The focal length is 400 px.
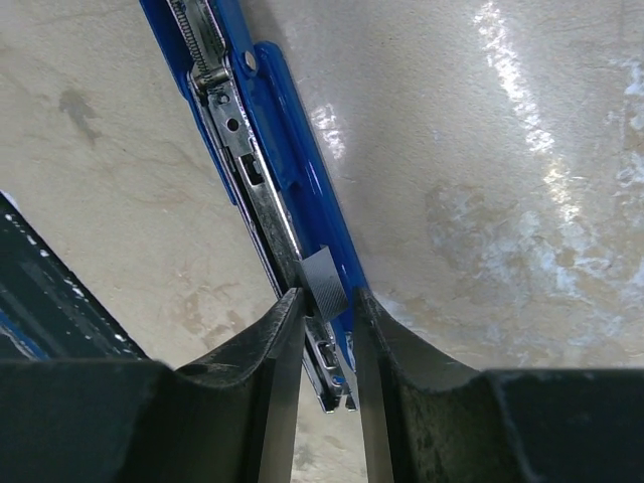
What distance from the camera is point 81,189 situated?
0.602 feet

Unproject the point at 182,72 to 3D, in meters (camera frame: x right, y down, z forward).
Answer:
(-0.047, -0.055, 0.125)

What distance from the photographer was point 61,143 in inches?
6.87

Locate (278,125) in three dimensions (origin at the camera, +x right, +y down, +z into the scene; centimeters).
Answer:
(-1.7, -4.1, 13.3)

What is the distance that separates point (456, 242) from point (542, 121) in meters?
0.052

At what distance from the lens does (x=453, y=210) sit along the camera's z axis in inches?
5.99

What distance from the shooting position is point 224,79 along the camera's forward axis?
0.401 ft

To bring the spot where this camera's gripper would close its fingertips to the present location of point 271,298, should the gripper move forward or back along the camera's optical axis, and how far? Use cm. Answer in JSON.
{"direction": "forward", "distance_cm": 4.0}

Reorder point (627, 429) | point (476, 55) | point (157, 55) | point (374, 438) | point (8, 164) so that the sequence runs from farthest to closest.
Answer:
point (8, 164) → point (157, 55) → point (476, 55) → point (374, 438) → point (627, 429)

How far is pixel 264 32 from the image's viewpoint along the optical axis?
138 millimetres

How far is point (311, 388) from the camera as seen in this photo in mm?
210

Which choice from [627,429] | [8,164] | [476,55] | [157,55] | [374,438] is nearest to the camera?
[627,429]

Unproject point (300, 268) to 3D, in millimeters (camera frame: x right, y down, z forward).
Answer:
(-10, 7, 139)

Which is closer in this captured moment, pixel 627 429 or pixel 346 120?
pixel 627 429

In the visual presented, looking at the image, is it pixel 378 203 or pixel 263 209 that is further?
pixel 378 203

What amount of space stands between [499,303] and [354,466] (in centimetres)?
13.7

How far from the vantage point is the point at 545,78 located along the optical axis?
12.7 cm

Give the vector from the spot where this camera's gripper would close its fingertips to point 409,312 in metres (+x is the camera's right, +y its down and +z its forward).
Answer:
(0.037, 0.011, 0.027)

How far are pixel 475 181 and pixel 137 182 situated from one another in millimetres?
143

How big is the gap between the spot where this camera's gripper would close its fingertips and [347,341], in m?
0.020

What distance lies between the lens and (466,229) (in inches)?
6.08

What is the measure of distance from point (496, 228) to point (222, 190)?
11.2 centimetres

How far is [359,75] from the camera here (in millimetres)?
138

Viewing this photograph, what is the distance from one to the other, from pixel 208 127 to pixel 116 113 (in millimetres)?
64

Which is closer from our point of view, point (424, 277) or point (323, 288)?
point (323, 288)

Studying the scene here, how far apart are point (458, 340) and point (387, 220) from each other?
66 millimetres

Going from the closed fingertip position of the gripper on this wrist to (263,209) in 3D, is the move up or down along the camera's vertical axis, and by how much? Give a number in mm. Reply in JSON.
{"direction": "up", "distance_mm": 31}
